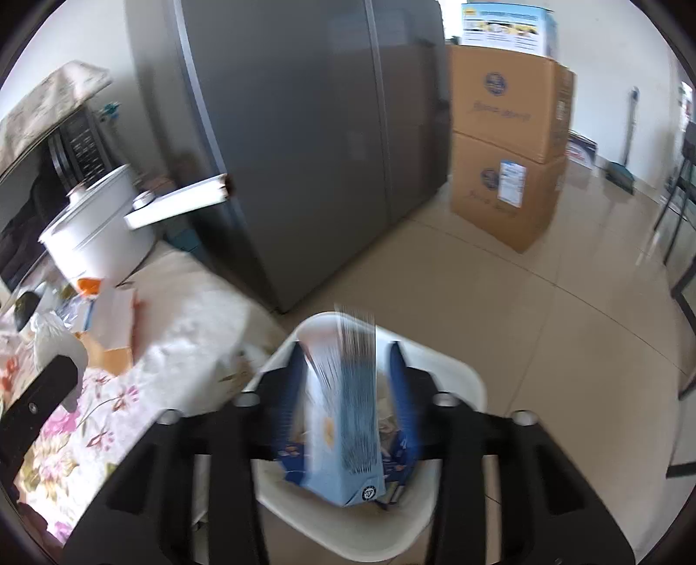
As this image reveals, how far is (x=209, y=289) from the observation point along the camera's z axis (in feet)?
1.030

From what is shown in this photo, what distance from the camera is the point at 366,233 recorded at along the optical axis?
722mm

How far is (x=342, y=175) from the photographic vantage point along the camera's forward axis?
558mm

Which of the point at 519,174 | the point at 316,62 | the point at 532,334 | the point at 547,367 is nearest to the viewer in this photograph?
the point at 316,62

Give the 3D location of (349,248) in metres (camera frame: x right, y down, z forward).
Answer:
(0.003, -0.092, 0.689)

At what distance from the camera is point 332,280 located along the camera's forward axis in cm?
72.3

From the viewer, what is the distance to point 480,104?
57.4 centimetres

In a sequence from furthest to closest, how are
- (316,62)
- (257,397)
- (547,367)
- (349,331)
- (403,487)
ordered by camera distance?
(547,367) → (316,62) → (403,487) → (349,331) → (257,397)

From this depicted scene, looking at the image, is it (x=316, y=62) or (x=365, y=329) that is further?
(x=316, y=62)

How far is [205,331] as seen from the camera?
26.5 centimetres

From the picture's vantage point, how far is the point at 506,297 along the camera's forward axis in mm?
616

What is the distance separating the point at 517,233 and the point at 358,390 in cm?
80.9

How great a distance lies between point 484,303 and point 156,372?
679 millimetres

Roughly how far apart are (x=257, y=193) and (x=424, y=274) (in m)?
0.477

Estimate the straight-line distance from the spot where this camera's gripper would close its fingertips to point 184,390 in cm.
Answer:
19.7

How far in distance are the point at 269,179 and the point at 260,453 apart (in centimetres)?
45.0

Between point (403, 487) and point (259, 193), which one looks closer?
point (403, 487)

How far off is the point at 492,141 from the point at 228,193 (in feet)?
2.319

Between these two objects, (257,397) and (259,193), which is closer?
(257,397)

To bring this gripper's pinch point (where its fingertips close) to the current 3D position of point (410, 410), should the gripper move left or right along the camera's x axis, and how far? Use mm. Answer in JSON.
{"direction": "right", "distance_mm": 18}

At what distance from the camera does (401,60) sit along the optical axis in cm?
50.4

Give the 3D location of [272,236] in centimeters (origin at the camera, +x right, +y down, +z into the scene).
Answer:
(-14.4, -9.1, 49.4)

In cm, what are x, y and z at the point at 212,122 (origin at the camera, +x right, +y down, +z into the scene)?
(-20.1, -23.9, 30.7)

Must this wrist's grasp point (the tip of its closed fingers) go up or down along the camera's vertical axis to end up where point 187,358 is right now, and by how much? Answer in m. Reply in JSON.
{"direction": "down", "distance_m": 0.043}

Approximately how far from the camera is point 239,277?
2.432 ft

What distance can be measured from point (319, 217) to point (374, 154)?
0.219 m

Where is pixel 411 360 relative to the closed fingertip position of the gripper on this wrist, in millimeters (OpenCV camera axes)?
(70, 49, 157)
